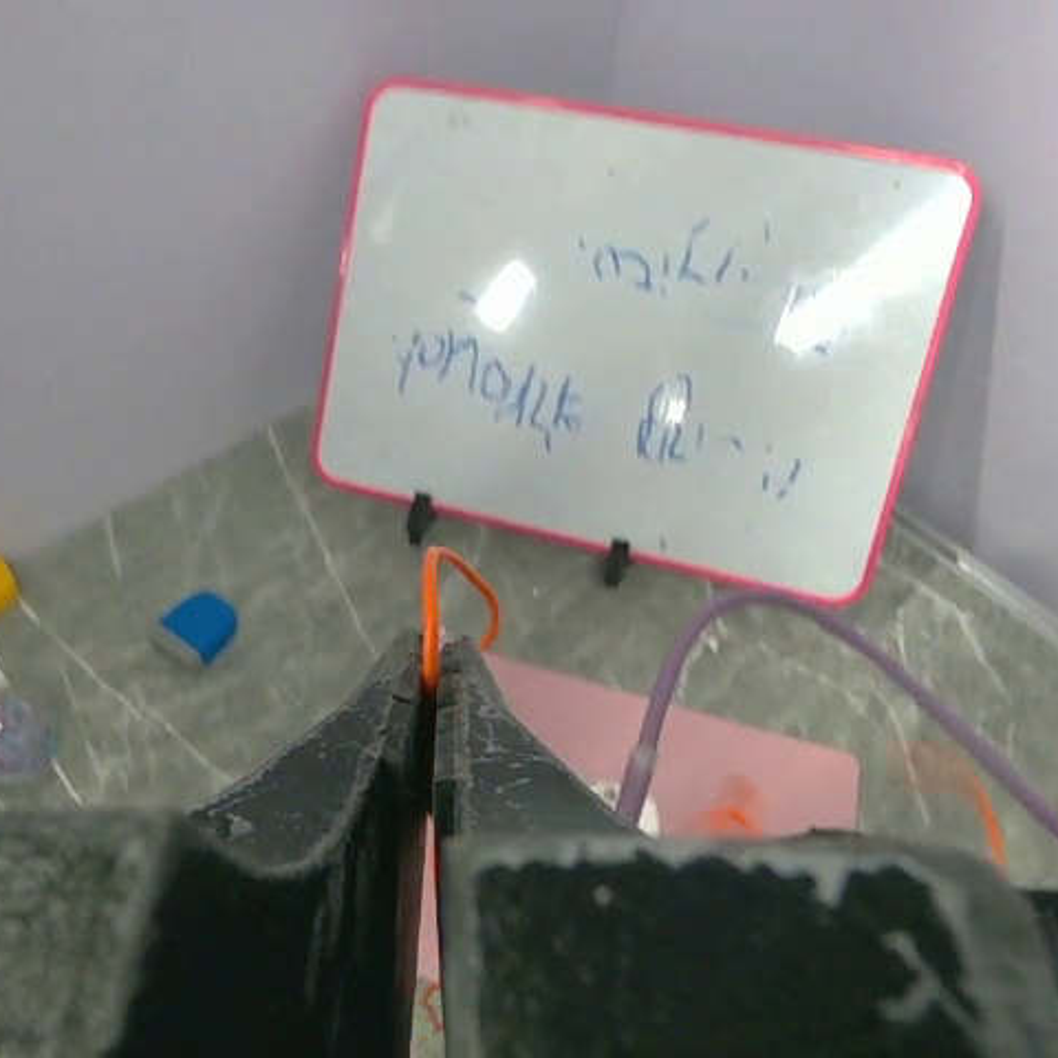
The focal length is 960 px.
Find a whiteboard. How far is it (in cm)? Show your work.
Position in the image: (646, 292)
Endpoints: (340, 282), (924, 387)
Size in pixels = √((924 - 340)² + (387 - 282)²) = 593 px
Actual size ≈ 41.4 cm
Distance from the camera = focal length · actual size / size in pixels = 960 · 41.4 / 593 = 67.0 cm
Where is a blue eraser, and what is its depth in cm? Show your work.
Position in the image: (197, 627)
Endpoints: (171, 654), (225, 599)
Size in pixels = √((225 - 171)² + (654 - 599)²) = 77 px
Actual size ≈ 5.2 cm
Distance from the camera = focal length · actual size / size in pixels = 960 · 5.2 / 77 = 64.8 cm
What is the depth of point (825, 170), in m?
0.613
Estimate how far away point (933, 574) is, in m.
0.730
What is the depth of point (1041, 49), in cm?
56.3
